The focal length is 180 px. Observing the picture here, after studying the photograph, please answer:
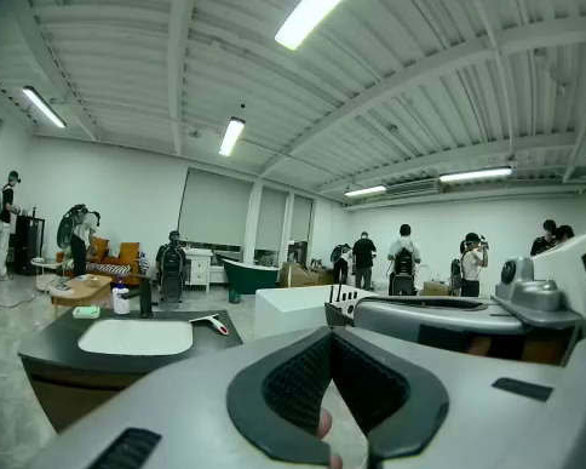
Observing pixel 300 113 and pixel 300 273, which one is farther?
pixel 300 273

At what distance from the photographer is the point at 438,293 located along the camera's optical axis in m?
2.621

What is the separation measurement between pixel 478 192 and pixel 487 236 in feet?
3.177

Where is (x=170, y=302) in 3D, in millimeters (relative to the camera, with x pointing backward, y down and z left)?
(-2684, 1069, 2031)

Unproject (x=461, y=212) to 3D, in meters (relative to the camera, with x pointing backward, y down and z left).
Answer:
(-2.941, -0.518, -3.633)

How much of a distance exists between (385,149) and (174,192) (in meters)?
4.343

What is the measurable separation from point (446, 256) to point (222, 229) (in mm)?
5238

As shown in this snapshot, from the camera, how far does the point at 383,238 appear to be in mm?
4582

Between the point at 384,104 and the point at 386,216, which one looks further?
the point at 386,216

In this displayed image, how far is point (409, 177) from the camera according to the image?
3436 mm

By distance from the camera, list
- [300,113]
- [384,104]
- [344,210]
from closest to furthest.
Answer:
[384,104]
[300,113]
[344,210]

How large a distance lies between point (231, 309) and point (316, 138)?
2965mm

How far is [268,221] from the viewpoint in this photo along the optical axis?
4.876m

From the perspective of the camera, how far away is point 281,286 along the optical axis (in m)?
4.427

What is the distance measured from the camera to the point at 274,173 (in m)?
4.561

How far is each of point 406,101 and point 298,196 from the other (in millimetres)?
3835

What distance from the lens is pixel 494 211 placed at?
2.348m

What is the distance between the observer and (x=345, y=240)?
5727 millimetres

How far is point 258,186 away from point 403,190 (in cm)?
356.3

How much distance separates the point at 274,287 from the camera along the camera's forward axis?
408.8cm

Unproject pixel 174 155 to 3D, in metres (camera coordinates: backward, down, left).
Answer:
(-3.531, -1.658, 2.556)

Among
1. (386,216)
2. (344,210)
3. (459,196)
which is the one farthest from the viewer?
(344,210)

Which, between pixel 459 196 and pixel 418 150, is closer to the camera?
pixel 418 150
